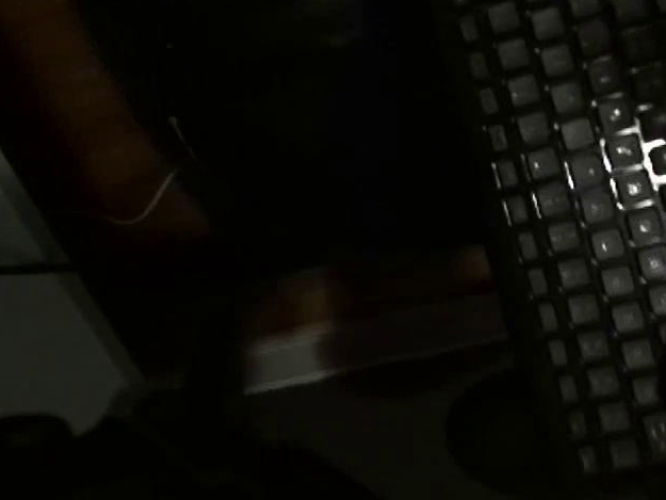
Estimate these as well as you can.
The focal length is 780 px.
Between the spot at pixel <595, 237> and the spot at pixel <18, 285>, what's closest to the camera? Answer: the spot at pixel <18, 285>
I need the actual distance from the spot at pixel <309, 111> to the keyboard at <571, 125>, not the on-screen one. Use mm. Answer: 200 millimeters
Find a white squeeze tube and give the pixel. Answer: not in view
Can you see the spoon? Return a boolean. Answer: false
